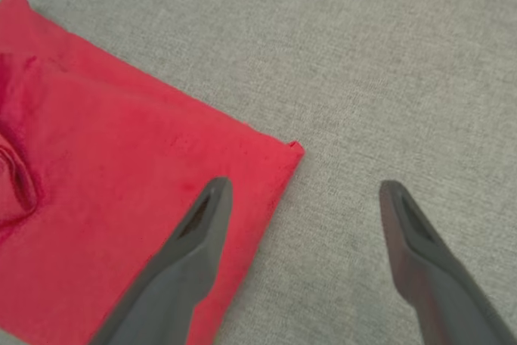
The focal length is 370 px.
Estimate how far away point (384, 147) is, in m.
0.20
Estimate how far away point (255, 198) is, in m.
0.19
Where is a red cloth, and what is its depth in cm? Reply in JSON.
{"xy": [75, 158], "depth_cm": 20.9}
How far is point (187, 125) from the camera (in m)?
0.21
